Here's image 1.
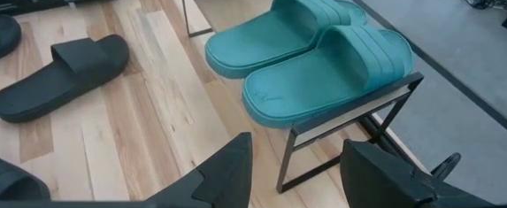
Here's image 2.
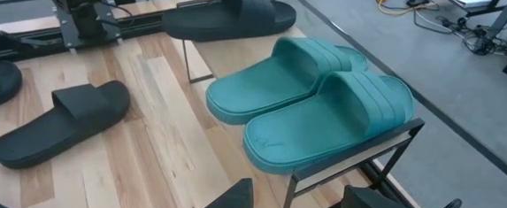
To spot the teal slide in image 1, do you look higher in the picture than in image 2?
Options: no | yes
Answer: yes
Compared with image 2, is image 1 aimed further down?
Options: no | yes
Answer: yes
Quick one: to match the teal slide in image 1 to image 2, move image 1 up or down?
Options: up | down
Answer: down
